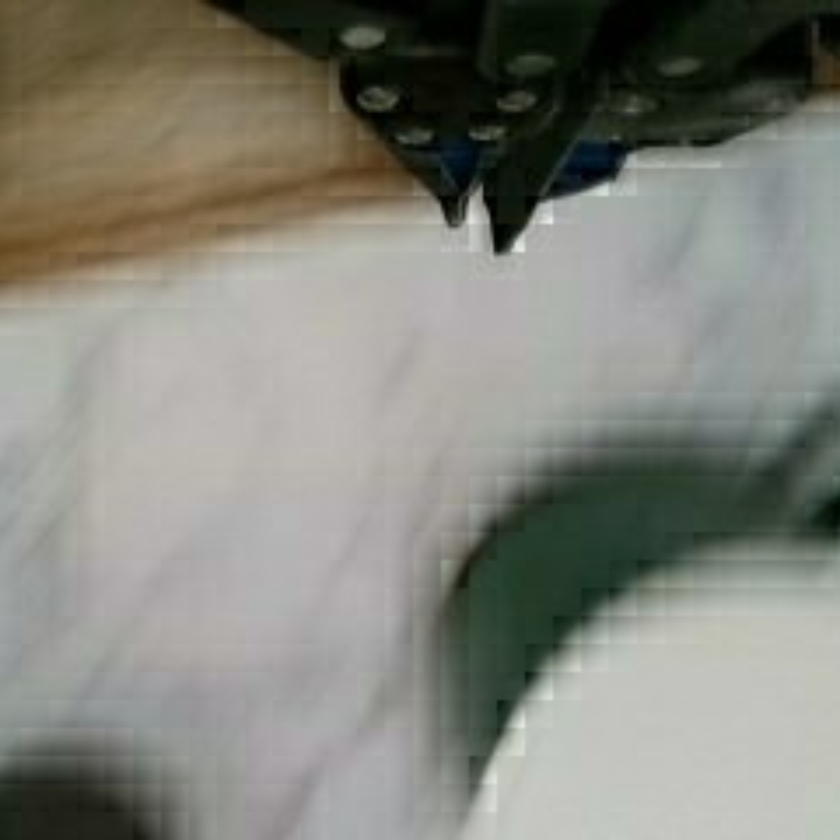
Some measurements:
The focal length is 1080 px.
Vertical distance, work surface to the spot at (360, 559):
0.0 cm
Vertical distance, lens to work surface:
27.5 cm
